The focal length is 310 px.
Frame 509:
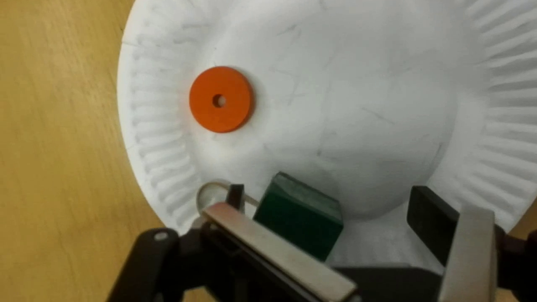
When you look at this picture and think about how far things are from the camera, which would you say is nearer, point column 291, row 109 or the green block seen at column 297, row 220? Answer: green block seen at column 297, row 220
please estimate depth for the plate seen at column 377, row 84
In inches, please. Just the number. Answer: 6.8
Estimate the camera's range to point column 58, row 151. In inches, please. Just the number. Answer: 8.3
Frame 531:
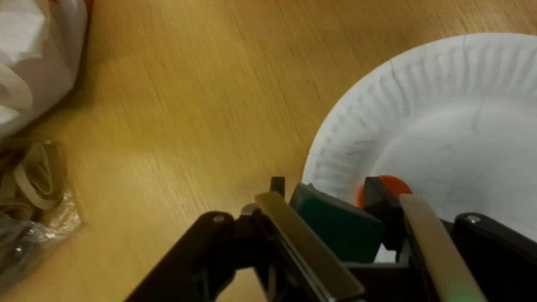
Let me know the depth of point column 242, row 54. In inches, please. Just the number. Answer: 10.2
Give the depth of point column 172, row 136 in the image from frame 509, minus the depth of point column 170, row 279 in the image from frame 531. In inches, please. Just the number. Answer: 4.3
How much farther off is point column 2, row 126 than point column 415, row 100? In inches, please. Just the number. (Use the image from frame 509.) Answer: 1.7
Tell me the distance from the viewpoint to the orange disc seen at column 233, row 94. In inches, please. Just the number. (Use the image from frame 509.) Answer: 7.1
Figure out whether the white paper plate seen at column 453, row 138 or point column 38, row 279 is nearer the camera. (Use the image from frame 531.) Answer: white paper plate seen at column 453, row 138
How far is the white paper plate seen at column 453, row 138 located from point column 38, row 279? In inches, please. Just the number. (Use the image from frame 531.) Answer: 16.2
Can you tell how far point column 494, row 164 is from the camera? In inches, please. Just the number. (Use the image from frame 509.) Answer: 6.3
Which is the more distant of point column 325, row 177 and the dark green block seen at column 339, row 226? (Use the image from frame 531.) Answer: point column 325, row 177
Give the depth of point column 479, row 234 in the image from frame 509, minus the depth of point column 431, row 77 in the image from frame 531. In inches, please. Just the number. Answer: -4.2
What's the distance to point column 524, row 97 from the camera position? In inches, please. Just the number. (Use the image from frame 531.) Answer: 7.9
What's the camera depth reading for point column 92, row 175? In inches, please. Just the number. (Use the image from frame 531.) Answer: 12.0
